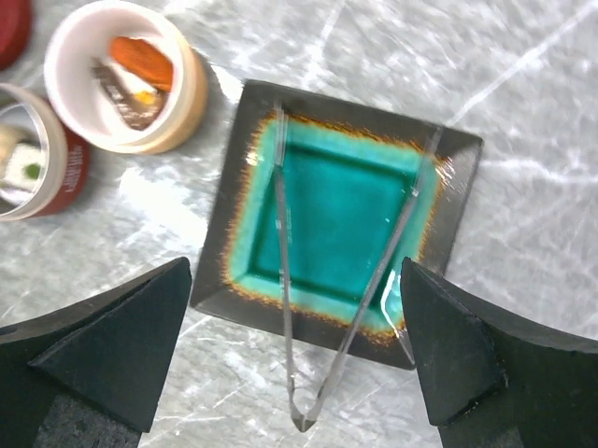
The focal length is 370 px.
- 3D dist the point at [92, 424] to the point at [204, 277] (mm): 243
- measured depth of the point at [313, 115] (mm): 310
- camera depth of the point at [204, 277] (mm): 324
